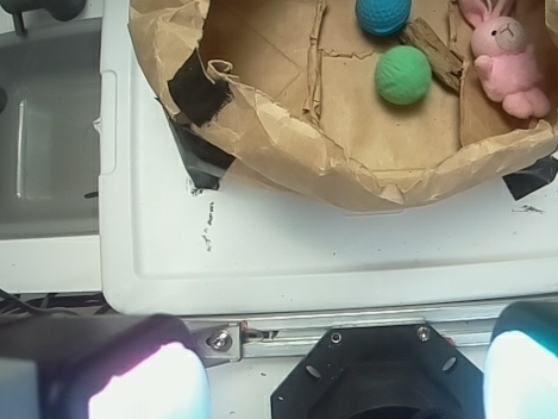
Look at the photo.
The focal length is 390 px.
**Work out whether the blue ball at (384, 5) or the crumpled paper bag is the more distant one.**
The blue ball

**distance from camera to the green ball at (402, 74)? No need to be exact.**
27 cm

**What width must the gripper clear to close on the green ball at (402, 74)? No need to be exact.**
4 cm

